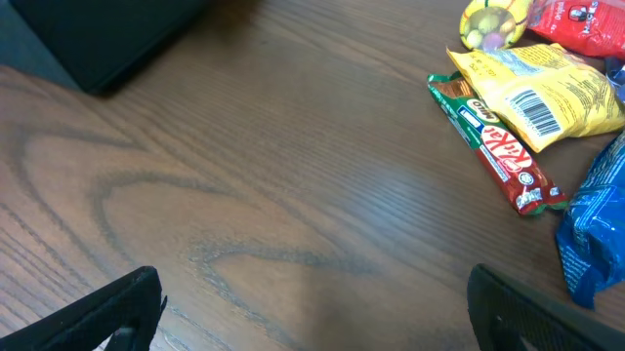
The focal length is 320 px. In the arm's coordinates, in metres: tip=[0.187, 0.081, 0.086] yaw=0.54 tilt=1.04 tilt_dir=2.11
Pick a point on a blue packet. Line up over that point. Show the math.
Blue packet: at (591, 230)
Where the gripper would land: (308, 338)
Gap right in the picture ~ 0.153 m
Gap up in the picture ~ 0.049 m
Picture right, in the arm's axes = (cos(yaw), sin(yaw)) = (cos(0.54), sin(0.54)) = (0.858, 0.514)
Picture up, in the arm's axes = (-sin(yaw), cos(yaw)) = (-0.514, 0.858)
Move = gap right * picture right + gap up * picture up = 0.153 * (0.858, 0.514) + 0.049 * (-0.514, 0.858) = (0.106, 0.121) m
Goal = tip + move = (0.187, 0.081) + (0.106, 0.121) = (0.293, 0.202) m
Length of the move = sqrt(0.106**2 + 0.121**2) = 0.161 m
Lined up to begin with (within 0.02 m)? 0.161 >= 0.02, so no
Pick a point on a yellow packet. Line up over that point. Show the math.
Yellow packet: at (548, 93)
Where the gripper would land: (308, 338)
Gap right in the picture ~ 0.170 m
Gap up in the picture ~ 0.153 m
Picture right, in the arm's axes = (cos(yaw), sin(yaw)) = (cos(0.54), sin(0.54)) = (0.858, 0.514)
Picture up, in the arm's axes = (-sin(yaw), cos(yaw)) = (-0.514, 0.858)
Move = gap right * picture right + gap up * picture up = 0.170 * (0.858, 0.514) + 0.153 * (-0.514, 0.858) = (0.067, 0.219) m
Goal = tip + move = (0.187, 0.081) + (0.067, 0.219) = (0.254, 0.300) m
Length of the move = sqrt(0.067**2 + 0.219**2) = 0.229 m
Lined up to begin with (within 0.02 m)? 0.229 >= 0.02, so no
